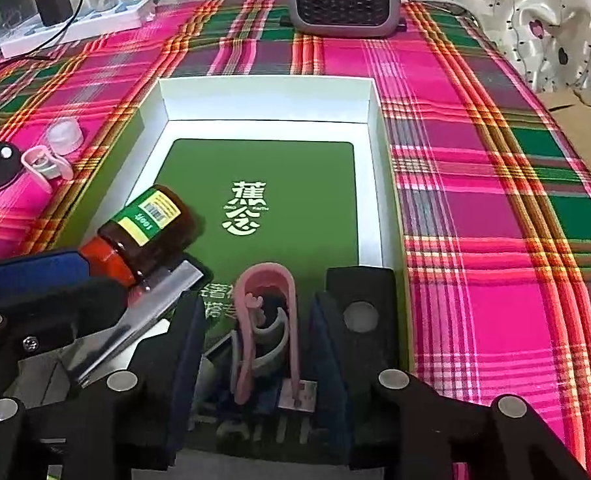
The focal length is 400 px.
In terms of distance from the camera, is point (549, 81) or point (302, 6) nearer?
point (302, 6)

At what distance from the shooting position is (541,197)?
21.1 cm

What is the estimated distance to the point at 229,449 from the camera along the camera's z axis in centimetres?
13.2

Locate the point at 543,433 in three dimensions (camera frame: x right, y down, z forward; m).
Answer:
(0.051, 0.040, 0.063)

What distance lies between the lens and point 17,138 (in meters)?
0.285

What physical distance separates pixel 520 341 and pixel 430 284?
0.168 feet

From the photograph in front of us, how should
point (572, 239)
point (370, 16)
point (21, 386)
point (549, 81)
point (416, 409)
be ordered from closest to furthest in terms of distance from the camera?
1. point (416, 409)
2. point (21, 386)
3. point (572, 239)
4. point (370, 16)
5. point (549, 81)

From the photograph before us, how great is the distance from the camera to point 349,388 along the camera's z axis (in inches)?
3.21

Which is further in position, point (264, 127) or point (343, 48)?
point (343, 48)

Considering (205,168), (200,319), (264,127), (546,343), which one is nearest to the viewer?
(200,319)

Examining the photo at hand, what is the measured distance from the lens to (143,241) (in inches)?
6.49

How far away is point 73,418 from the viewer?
6.6 centimetres

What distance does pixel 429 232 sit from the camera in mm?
199

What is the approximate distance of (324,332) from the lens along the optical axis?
105mm

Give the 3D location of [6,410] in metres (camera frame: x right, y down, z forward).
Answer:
(-0.056, 0.036, 0.060)

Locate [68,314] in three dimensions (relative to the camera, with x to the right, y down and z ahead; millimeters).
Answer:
(-65, 23, 103)

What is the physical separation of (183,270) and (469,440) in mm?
139

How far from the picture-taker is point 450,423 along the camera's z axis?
72 mm

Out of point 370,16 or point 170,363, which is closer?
point 170,363

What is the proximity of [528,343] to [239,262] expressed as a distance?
0.140m

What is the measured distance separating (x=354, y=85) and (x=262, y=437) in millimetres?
208

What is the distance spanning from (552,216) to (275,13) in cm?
40.6

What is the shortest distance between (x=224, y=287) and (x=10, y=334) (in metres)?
0.103
